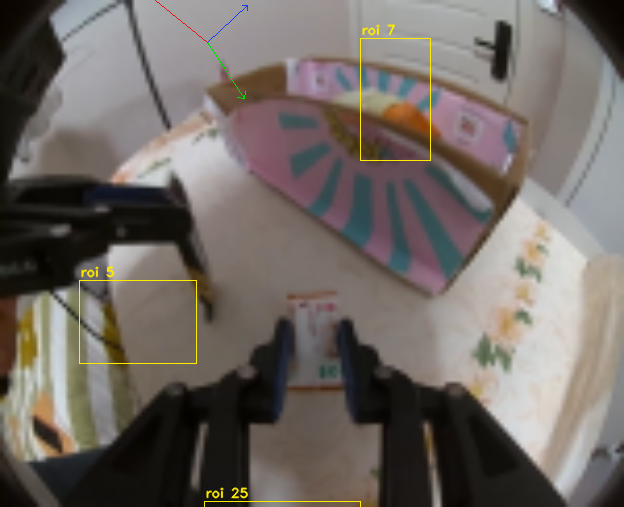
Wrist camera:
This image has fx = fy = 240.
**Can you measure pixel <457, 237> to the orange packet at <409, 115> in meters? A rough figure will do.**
about 0.12 m

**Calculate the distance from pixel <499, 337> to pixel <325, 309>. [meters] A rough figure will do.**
about 0.13 m

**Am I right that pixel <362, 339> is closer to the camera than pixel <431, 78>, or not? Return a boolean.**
true

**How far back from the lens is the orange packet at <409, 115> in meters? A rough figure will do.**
about 0.16 m

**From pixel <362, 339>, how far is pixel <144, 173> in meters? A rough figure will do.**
about 0.41 m

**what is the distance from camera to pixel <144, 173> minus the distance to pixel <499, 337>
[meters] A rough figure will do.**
about 0.18 m

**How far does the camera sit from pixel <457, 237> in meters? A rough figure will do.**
about 0.11 m

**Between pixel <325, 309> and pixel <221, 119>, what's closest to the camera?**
pixel <325, 309>

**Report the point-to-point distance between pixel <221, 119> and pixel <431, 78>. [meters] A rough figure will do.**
about 0.22 m

